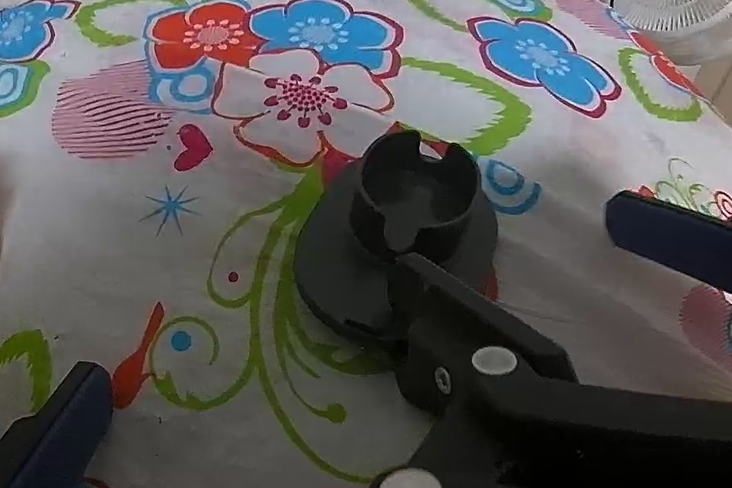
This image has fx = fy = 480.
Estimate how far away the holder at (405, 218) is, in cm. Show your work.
Actual span ≈ 6.0 cm
Opposite edges: (301, 297), (481, 180)
Apparent span = √((481 − 301)² + (297 − 180)²) = 215 px
Distance from the camera = focal length × actual span ÷ apparent span = 480 × 6.0 ÷ 215 = 13.4 cm
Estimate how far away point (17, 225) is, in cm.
14.2
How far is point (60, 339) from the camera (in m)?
0.120
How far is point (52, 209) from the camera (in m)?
0.146
